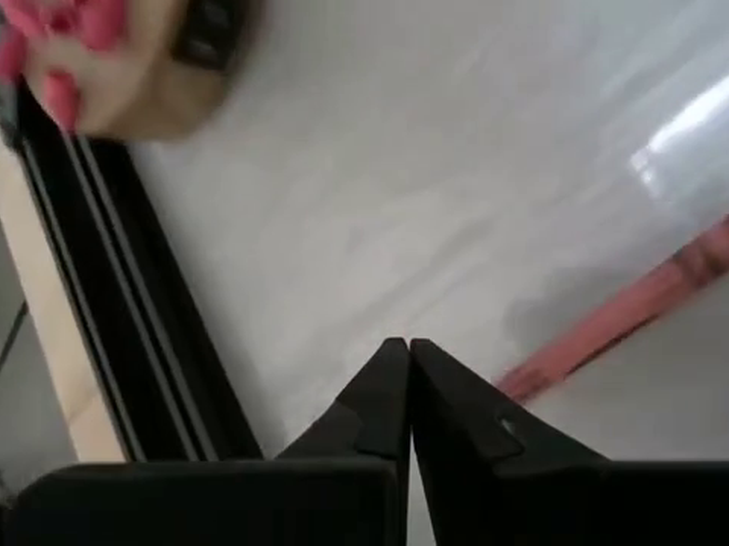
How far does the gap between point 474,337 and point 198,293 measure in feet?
0.574

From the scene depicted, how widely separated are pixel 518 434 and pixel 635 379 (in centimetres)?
7.4

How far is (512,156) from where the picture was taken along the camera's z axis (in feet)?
0.451

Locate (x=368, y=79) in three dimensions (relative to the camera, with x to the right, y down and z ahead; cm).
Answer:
(0.1, -6.7, 17.2)

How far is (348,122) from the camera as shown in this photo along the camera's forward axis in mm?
180

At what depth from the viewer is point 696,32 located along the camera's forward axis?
0.105 m

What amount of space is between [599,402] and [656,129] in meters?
0.068

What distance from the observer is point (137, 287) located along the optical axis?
27.4 cm

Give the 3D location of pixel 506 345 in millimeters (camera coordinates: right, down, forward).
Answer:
(41, 21, 142)

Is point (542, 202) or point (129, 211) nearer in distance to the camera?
point (542, 202)

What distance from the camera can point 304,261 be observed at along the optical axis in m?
0.204

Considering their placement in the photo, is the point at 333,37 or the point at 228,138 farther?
the point at 228,138

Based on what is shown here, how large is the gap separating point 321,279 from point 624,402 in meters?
0.115

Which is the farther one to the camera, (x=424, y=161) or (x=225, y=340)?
(x=225, y=340)

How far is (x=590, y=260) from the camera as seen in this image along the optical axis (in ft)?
0.414

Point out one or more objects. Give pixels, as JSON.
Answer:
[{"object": "red crayon", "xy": [631, 310]}]

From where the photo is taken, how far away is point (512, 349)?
141 mm

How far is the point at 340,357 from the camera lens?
0.192 m
